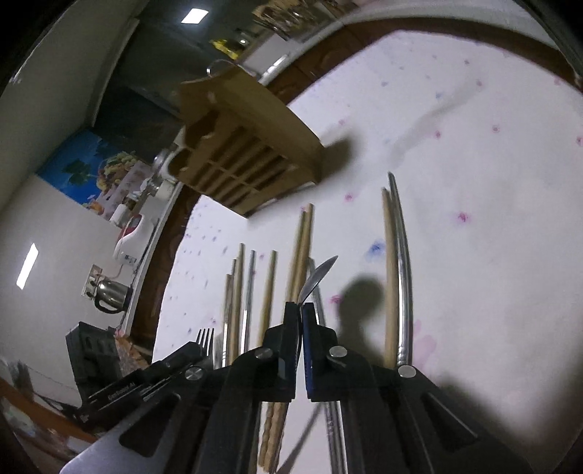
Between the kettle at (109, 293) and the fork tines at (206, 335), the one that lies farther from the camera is the kettle.
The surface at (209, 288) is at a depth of 30.7 centimeters.
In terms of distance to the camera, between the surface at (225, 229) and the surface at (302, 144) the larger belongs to the surface at (225, 229).
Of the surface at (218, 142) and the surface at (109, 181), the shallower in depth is the surface at (218, 142).
